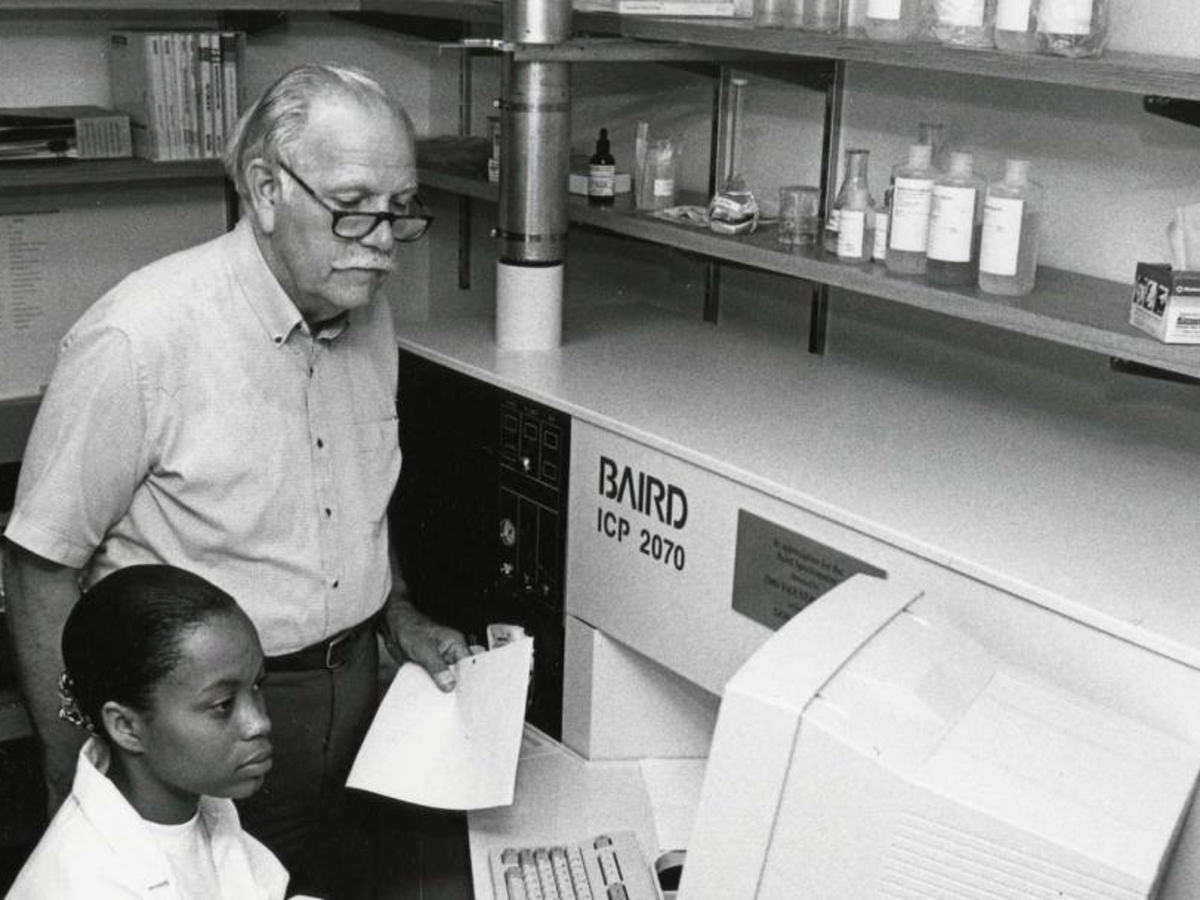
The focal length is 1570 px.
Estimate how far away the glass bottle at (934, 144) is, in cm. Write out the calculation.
Opposite edges: (936, 121), (936, 169)
Actual span ≈ 6.6 cm
Span in the image = 169 − 121 = 48 px
Distance from the camera = focal length × actual span / span in the image = 1570 × 6.6 / 48 = 215.9 cm
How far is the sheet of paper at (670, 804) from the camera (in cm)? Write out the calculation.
Opposite edges: (674, 759), (674, 849)
Actual span ≈ 12.1 cm
Span in the image = 849 − 759 = 90 px
Distance from the camera = focal length × actual span / span in the image = 1570 × 12.1 / 90 = 211.1 cm
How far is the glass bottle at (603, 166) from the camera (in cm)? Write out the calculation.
Opposite edges: (601, 128), (601, 205)
Actual span ≈ 12.1 cm
Span in the image = 205 − 128 = 77 px
Distance from the camera = focal length × actual span / span in the image = 1570 × 12.1 / 77 = 246.7 cm
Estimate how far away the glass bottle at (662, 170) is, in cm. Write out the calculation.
Opposite edges: (663, 138), (662, 210)
Actual span ≈ 11.0 cm
Span in the image = √((663 − 662)² + (210 − 138)²) = 72 px
Distance from the camera = focal length × actual span / span in the image = 1570 × 11.0 / 72 = 239.9 cm
